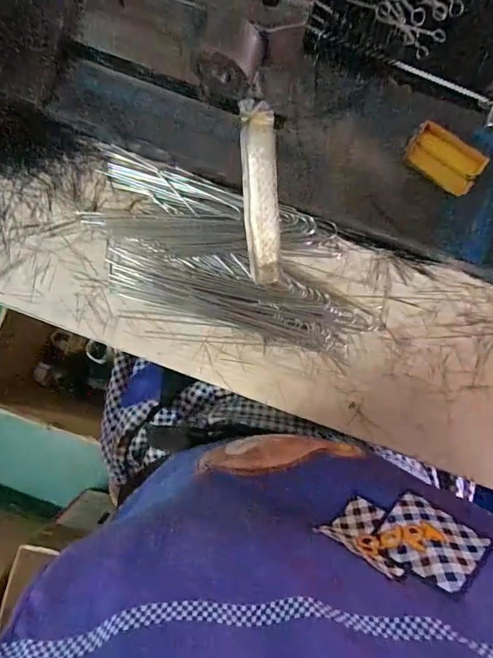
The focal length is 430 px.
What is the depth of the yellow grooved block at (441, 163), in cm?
30.9
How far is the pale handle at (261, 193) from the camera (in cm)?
23.4
